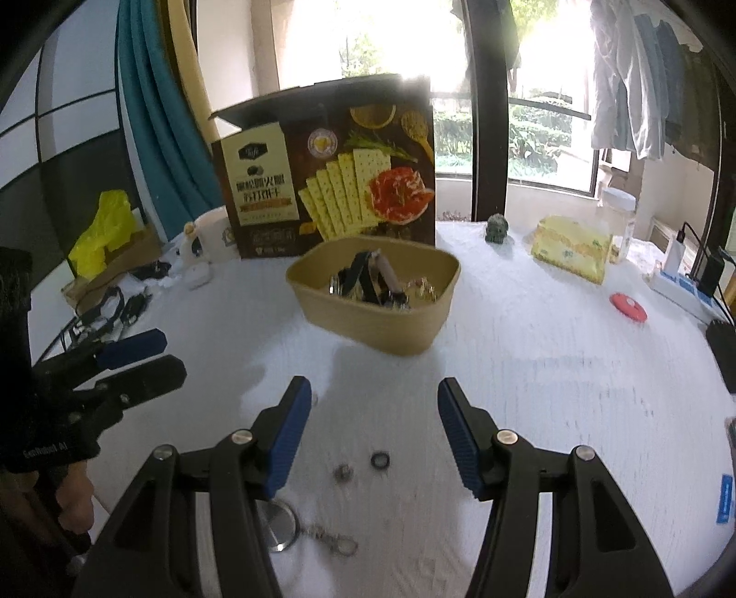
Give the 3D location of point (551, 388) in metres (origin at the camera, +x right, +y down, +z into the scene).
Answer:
(0.150, 0.068, 0.196)

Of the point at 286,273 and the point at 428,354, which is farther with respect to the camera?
the point at 286,273

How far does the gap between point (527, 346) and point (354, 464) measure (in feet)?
0.612

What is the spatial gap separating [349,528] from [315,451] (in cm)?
6.4

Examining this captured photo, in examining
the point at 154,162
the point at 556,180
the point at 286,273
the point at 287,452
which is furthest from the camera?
the point at 556,180

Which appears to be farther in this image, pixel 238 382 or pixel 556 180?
pixel 556 180

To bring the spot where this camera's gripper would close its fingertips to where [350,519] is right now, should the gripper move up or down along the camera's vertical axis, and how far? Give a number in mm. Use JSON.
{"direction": "down", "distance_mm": 96}

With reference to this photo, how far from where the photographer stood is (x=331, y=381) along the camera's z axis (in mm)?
235

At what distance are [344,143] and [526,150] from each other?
208.8 cm

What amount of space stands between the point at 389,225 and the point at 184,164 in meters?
0.528

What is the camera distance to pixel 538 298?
11.42 inches

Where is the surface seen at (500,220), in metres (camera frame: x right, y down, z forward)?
(0.209, -0.144, 0.411)

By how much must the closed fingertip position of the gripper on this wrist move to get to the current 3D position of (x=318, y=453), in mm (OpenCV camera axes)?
(-40, 68, 52)

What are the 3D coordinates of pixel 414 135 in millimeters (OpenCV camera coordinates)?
(52, -215, 300)

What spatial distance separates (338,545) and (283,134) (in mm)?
431

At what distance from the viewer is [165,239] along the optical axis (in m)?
0.618

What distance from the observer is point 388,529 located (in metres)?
0.133

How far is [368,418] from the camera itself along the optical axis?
7.96 inches

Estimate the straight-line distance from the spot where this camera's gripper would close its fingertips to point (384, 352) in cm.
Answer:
12.7

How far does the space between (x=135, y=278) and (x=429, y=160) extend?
1.841ft

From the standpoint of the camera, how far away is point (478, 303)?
0.296m

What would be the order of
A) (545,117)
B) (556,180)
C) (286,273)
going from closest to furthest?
(286,273)
(545,117)
(556,180)

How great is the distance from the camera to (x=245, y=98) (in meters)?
1.405

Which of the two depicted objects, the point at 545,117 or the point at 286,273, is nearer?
the point at 286,273

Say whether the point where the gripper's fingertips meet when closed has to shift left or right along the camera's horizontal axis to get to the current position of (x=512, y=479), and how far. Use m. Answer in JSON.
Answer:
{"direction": "right", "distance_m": 0.035}

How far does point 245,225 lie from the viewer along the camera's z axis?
0.410 m

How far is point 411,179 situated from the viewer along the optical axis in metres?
0.337
